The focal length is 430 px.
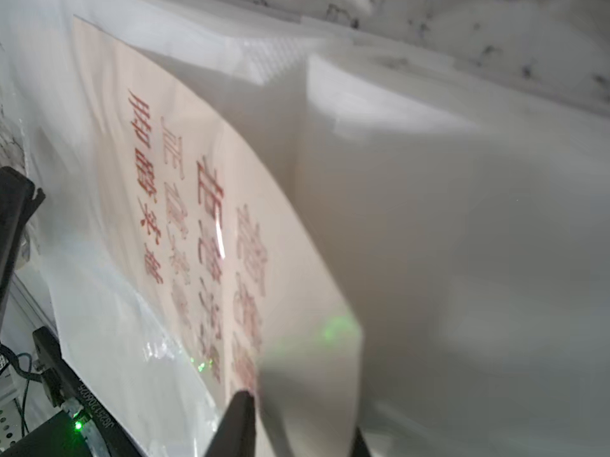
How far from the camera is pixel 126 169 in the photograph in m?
0.140

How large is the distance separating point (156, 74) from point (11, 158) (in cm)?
24.0

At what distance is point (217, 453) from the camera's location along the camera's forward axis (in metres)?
0.079

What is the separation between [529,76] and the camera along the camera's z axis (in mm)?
74

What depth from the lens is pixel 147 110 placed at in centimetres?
11.9

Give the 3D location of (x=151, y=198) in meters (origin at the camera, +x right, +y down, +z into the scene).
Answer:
(-0.049, -0.009, 0.133)

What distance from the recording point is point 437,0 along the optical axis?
7.8 cm

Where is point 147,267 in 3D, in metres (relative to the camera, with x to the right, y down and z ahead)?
(-0.056, 0.012, 0.152)

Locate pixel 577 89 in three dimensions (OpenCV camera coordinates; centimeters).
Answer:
(4.5, -2.2, 7.0)

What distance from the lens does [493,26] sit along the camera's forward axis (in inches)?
2.91

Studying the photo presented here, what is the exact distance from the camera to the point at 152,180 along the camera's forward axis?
0.129 meters

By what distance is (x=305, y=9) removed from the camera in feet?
0.311

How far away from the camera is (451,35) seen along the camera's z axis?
0.079 m
